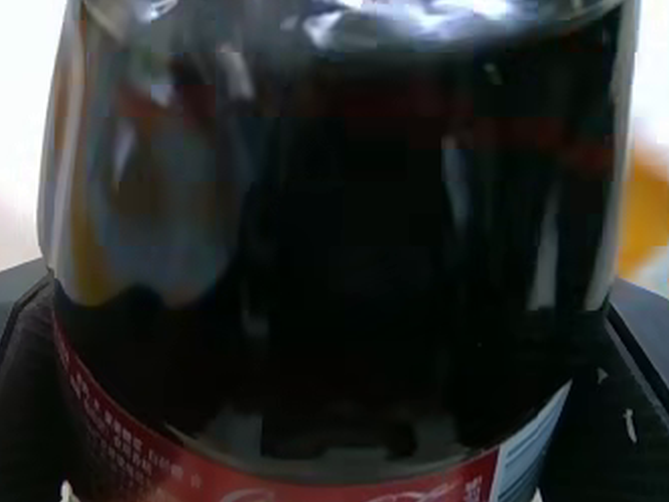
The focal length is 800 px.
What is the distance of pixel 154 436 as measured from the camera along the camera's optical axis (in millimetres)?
63

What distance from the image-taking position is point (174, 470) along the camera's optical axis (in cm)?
6.3

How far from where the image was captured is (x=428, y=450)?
63mm

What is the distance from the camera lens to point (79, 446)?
0.07 metres

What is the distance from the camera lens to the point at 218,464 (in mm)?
61

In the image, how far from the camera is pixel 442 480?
0.07m

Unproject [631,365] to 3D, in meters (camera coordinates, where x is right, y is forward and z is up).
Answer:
(0.025, 0.072, -0.010)

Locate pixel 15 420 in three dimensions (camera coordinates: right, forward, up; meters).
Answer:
(-0.028, 0.067, -0.015)

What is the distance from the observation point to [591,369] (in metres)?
0.08

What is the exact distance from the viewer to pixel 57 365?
0.238 feet

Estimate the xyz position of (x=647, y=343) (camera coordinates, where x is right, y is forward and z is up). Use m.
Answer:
(0.027, 0.074, -0.008)

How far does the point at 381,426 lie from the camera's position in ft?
0.20
